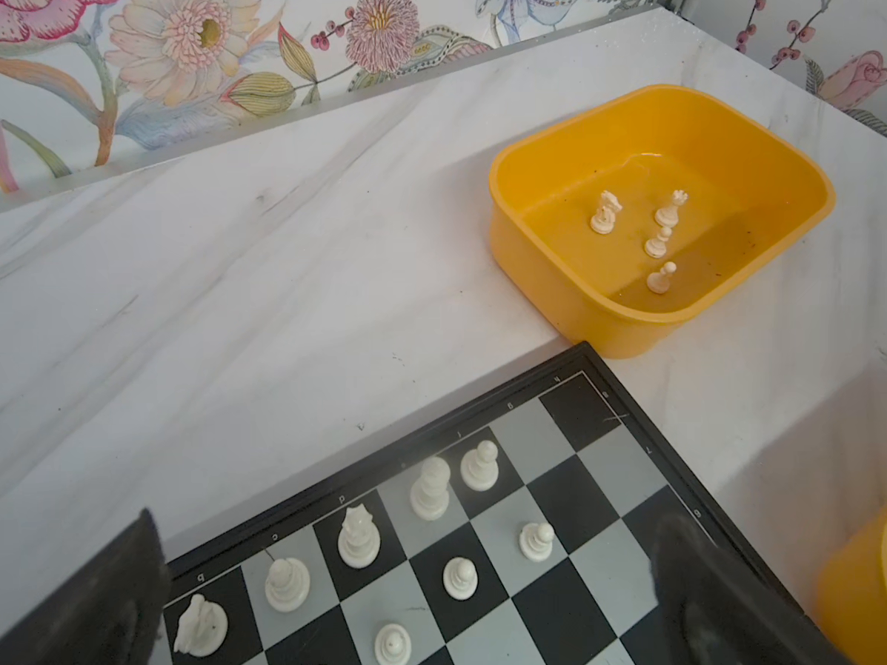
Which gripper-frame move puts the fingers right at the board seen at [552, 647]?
right: 66 millimetres, then down: 158 millimetres, then forward: 66 millimetres
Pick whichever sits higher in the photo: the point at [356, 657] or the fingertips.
the fingertips
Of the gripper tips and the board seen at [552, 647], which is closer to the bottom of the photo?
the board seen at [552, 647]
